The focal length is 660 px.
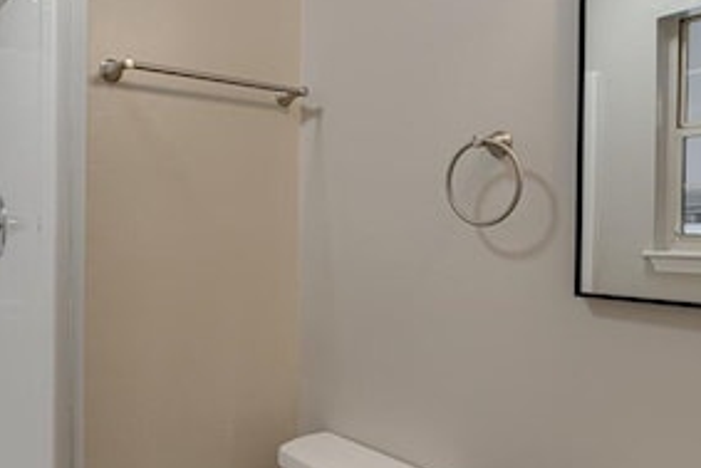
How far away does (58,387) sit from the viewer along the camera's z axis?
4.44ft

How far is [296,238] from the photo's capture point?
1.73 meters

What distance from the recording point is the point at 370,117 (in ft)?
5.08

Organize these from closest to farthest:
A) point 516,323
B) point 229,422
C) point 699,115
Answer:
point 699,115, point 516,323, point 229,422

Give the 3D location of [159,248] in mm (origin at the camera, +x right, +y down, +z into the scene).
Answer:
(-436, 34, 1442)

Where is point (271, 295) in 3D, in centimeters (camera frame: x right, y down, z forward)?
(-21, 16, 167)

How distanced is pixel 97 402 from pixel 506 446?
0.83 meters

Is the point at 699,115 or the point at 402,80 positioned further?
the point at 402,80

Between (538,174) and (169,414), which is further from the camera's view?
(169,414)

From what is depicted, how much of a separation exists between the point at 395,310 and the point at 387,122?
42cm

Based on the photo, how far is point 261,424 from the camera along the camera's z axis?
1.65m

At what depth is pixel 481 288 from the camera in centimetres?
133

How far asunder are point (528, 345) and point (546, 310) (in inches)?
2.9

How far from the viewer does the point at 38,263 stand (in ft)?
4.74

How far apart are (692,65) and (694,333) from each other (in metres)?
0.41

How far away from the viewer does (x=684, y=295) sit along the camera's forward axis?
1066 millimetres

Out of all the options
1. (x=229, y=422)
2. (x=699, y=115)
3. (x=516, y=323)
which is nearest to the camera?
(x=699, y=115)

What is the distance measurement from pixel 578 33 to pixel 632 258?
0.39 metres

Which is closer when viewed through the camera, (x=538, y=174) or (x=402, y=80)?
(x=538, y=174)

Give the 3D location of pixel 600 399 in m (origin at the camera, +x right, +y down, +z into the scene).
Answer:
(0.41, 0.28, 1.16)

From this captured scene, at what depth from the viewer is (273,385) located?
1.68 metres

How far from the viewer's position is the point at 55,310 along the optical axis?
1.35m

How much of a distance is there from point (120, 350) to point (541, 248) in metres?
0.88
